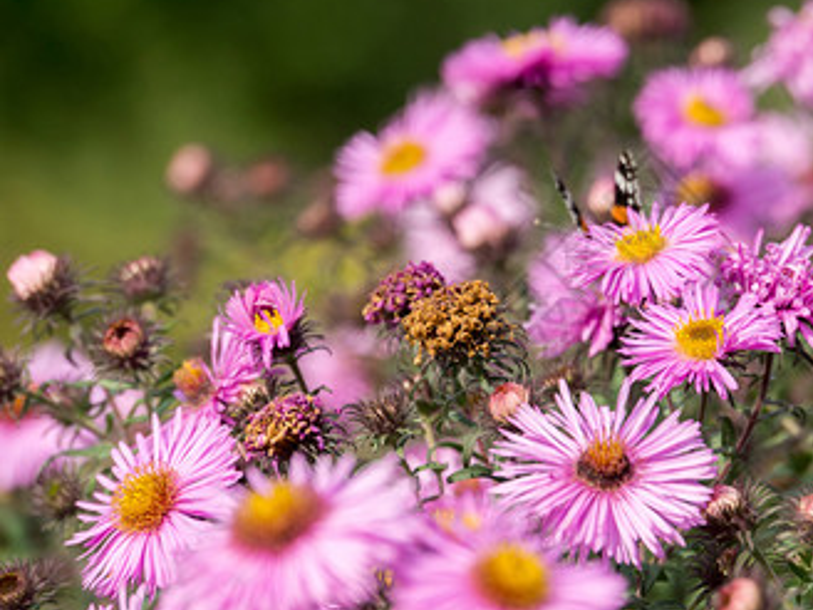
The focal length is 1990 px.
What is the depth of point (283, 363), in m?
0.401
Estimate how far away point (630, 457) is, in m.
0.368
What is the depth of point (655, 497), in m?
0.360
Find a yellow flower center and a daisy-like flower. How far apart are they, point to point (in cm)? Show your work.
Yellow flower center: at (276, 517), depth ≈ 31.2 cm
Daisy-like flower: at (293, 551), depth ≈ 30.8 cm
Difference in the image plane ≈ 0.6 cm
Depth difference = 31.2 − 30.8 = 0.4 cm
Straight-line distance = √(difference in the image plane² + depth difference²) = √(0.6² + 0.4²) = 0.7 cm
